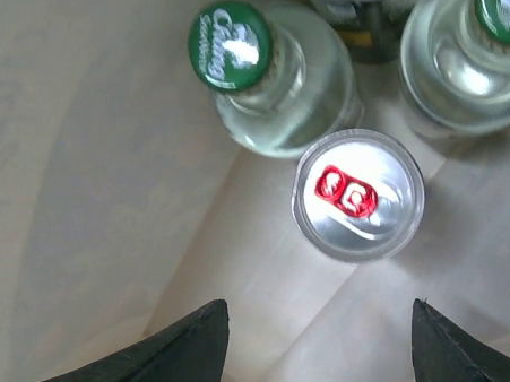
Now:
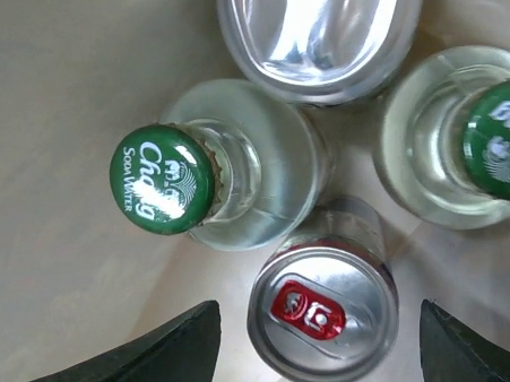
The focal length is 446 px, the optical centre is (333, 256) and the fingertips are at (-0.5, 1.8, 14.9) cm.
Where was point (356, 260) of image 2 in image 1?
[388, 143]
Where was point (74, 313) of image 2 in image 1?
[129, 232]
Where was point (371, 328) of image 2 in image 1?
[400, 206]
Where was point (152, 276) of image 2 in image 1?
[196, 215]
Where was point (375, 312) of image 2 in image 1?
[404, 194]
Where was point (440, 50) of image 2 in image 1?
out of view
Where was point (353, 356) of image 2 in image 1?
[384, 234]
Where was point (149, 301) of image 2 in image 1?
[192, 244]
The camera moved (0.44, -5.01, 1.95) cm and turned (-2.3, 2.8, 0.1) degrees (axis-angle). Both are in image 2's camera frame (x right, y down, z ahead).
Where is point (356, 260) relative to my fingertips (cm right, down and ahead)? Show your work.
In image 1: (388, 143)
Lens distortion: small
Corrected for the turn = (388, 143) rotated by (2.3, -2.8, -0.1) degrees = (366, 124)
Parallax in y = 124 - 260 = -136 px
Pixels from centre = 124 - 256 = -132 px
Depth = (focal length * move down - pixels from centre * move ahead) / parallax = (446 * (-5.01) - (-132) * 1.95) / (-136) = (-2234.46 - (-257.4)) / (-136) = -1977.06 / (-136) = 14.5 cm
Right of the camera = (x - centre x) * depth / focal length = (356 - 333) * 14.5 / 446 = 0.7 cm
Down from the camera = (y - centre y) * depth / focal length = (260 - 256) * 14.5 / 446 = 0.1 cm
From the fingertips = (right, down, depth) - fingertips = (0.7, 0.1, 14.5) - (-0.5, 1.8, 14.9) = (1.2, -1.7, -0.4) cm
Would closing now pinch that exact spot? maybe
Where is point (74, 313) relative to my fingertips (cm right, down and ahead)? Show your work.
In image 1: (129, 232)
Lens distortion: small
Corrected for the turn = (129, 232) rotated by (2.3, -2.8, -0.1) degrees = (101, 214)
Parallax in y = 214 - 313 = -99 px
Pixels from centre = 214 - 256 = -42 px
Depth = (focal length * move down - pixels from centre * move ahead) / parallax = (446 * (-5.01) - (-42) * 1.95) / (-99) = (-2234.46 - (-81.9)) / (-99) = -2152.56 / (-99) = 21.7 cm
Right of the camera ~ -12.8 cm
Down from the camera ~ 2.8 cm
From the fingertips = (right, down, depth) - fingertips = (-12.8, 2.8, 21.7) - (-0.5, 1.8, 14.9) = (-12.3, 1.0, 6.8) cm
Would closing now pinch that exact spot? no
